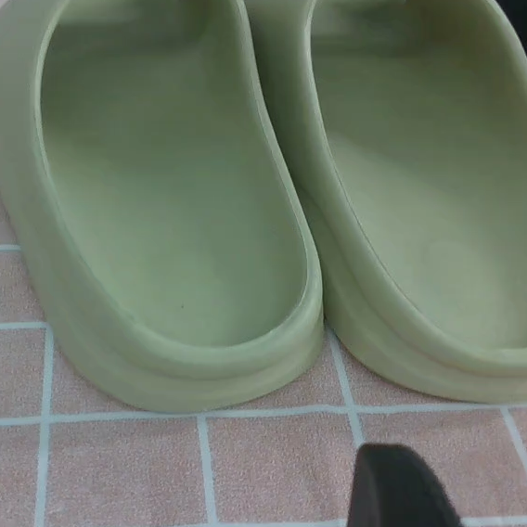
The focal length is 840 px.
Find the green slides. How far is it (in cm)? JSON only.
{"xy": [160, 216], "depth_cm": 29.8}
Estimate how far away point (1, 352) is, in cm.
27.4
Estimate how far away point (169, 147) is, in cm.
32.3
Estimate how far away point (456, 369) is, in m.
0.250
